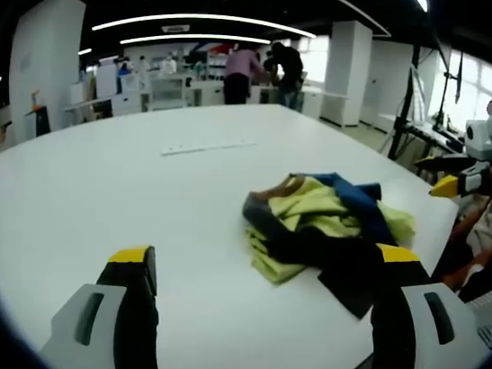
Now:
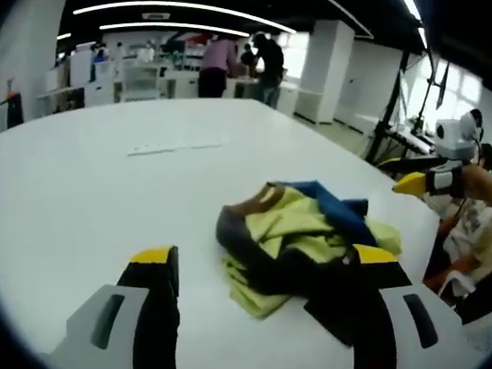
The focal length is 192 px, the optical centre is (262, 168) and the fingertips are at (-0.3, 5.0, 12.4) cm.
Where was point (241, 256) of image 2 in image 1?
[263, 230]
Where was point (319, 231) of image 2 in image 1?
[334, 211]
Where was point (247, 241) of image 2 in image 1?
[269, 217]
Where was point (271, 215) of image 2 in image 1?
[291, 199]
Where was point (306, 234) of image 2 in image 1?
[322, 214]
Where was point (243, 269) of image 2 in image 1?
[264, 240]
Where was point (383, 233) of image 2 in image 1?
[395, 215]
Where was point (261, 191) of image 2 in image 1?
[284, 181]
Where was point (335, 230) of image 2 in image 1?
[350, 212]
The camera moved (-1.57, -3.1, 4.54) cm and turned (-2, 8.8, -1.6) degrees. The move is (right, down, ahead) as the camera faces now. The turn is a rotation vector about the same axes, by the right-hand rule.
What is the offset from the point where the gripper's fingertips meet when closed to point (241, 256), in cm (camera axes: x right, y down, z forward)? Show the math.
Match in image 1: (263, 230)
Lens distortion: too large to triangulate
Depth by eye: about 20.1 cm
Right of the camera: about -2.3 cm
Down from the camera: about 10.0 cm
Offset = (right, down, depth) - fingertips = (-2.3, 10.0, 20.1) - (-0.3, 5.0, 12.4) = (-2.0, 5.0, 7.7) cm
Between the fingers? no
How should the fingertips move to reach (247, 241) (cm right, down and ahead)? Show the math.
Match in image 1: (269, 217)
Lens distortion: too large to triangulate
Depth by eye: about 21.5 cm
Right of the camera: about -1.7 cm
Down from the camera: about 8.6 cm
Offset = (right, down, depth) - fingertips = (-1.7, 8.6, 21.5) - (-0.3, 5.0, 12.4) = (-1.4, 3.6, 9.1) cm
Between the fingers? no
